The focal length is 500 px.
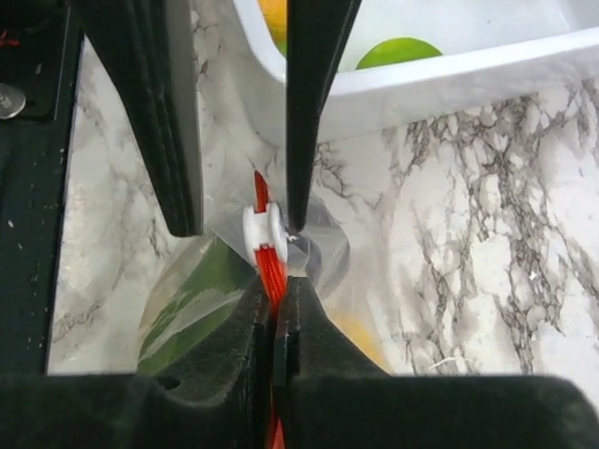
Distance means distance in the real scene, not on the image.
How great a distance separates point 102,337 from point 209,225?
113 mm

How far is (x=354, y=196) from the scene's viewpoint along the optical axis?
43.3 cm

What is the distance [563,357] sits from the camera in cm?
43.2

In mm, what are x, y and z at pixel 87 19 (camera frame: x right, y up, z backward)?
(-41, 39, -95)

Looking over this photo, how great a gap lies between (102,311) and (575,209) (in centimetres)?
43.2

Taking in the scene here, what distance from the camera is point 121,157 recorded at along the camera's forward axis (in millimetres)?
401

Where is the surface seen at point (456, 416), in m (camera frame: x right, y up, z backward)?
(0.010, -0.012, -0.032)

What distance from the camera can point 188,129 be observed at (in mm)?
122

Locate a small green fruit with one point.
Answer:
(395, 52)

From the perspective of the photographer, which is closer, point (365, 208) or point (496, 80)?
point (496, 80)

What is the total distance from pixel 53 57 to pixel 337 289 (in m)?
0.299

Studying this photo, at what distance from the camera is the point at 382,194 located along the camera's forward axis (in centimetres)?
43.9

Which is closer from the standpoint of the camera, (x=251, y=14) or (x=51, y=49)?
(x=251, y=14)

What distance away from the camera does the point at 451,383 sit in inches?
1.33

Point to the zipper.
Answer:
[270,269]

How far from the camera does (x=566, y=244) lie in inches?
18.29

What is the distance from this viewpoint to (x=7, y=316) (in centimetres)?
35.3

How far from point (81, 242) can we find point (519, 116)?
42.0cm

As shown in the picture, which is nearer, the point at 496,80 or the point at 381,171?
the point at 496,80
